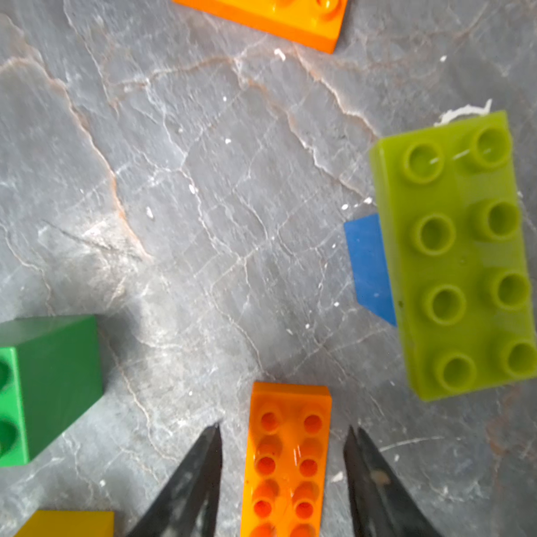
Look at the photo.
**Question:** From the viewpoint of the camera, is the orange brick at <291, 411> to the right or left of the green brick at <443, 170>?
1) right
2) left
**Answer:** 2) left

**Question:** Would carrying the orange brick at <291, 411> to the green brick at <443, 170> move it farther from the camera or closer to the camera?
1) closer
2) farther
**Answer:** 1) closer

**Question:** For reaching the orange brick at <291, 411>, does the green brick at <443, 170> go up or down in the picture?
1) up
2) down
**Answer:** 2) down

